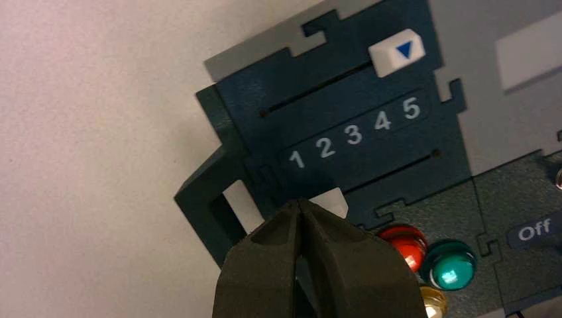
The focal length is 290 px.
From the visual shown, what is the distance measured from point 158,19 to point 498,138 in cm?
22.0

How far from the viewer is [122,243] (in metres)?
0.257

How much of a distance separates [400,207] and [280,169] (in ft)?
0.223

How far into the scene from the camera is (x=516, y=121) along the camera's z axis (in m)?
0.141

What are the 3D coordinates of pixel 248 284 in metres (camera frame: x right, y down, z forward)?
(-0.008, 0.030, 0.070)

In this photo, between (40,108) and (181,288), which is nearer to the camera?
(40,108)

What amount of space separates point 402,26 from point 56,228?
304mm

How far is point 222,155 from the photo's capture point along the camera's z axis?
0.141 m

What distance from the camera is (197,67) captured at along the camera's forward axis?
8.24 inches

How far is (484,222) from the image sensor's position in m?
0.159

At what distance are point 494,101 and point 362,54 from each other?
7.0 cm

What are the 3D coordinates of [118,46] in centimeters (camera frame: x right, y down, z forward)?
(-11.5, -8.2, 20.3)

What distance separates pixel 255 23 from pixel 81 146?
0.166m

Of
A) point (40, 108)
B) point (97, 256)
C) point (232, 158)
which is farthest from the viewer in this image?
point (97, 256)

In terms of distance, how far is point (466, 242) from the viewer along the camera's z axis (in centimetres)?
16.3

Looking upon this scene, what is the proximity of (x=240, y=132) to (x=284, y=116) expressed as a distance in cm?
2.2

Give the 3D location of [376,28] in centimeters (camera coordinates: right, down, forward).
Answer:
(4.2, -5.8, 12.4)

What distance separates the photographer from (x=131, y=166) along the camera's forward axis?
0.765ft

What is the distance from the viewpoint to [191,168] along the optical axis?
235mm

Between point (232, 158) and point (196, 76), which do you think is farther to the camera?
point (196, 76)

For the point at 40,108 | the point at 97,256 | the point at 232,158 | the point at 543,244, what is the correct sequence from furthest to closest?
the point at 97,256 > the point at 40,108 > the point at 543,244 > the point at 232,158

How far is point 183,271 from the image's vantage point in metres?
0.270

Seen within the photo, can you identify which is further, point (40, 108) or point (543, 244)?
point (40, 108)
